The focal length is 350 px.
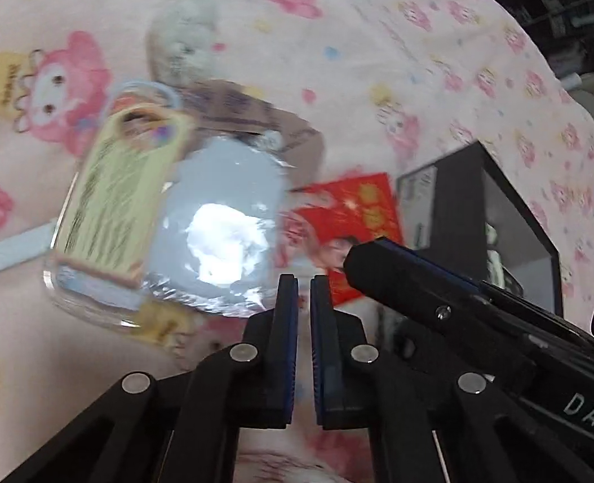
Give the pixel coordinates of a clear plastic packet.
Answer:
[189, 235]

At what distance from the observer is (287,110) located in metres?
0.286

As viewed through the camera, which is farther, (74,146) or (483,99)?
(483,99)

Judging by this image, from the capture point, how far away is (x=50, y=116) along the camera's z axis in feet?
0.536

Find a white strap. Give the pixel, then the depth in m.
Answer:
[5, 254], 0.140 m

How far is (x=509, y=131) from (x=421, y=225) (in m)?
0.577

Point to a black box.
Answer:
[488,217]

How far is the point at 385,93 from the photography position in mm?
368

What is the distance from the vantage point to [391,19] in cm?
50.5

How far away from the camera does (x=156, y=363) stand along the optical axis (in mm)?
181

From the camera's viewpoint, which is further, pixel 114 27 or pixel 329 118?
pixel 329 118

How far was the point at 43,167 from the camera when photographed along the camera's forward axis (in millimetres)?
161

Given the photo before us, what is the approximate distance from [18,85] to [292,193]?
19.7 centimetres

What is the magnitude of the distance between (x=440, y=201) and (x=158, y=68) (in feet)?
0.889

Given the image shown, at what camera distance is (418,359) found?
0.254m

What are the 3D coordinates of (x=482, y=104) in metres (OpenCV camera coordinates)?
(0.403, -0.284, 0.628)

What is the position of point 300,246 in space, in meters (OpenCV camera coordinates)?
(0.002, 0.003, 0.233)

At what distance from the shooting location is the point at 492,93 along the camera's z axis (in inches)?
26.03

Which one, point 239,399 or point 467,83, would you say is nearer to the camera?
point 239,399

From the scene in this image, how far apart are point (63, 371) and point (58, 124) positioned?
14.5 cm
